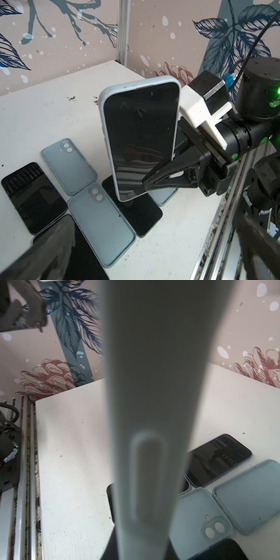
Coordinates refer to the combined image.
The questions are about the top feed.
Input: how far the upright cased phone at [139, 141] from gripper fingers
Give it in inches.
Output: 3 in
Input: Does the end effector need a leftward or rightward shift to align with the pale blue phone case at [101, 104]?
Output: left
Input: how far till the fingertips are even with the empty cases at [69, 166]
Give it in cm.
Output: 27 cm
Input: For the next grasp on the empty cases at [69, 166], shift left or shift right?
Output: left
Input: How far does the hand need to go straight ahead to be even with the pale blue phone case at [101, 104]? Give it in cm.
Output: 6 cm
